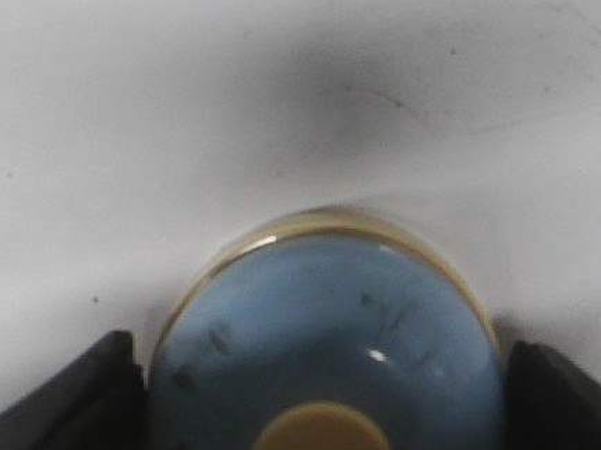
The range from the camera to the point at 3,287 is 0.134 metres.
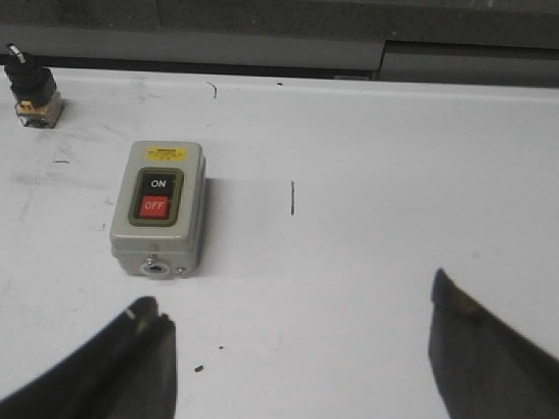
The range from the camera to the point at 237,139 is 0.474 metres.
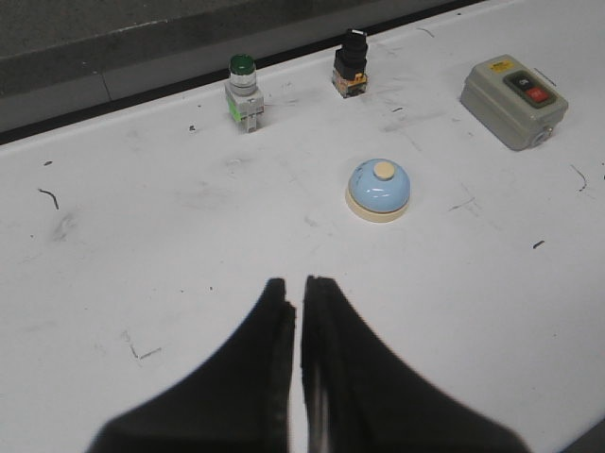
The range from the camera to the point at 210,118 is 0.513 metres.
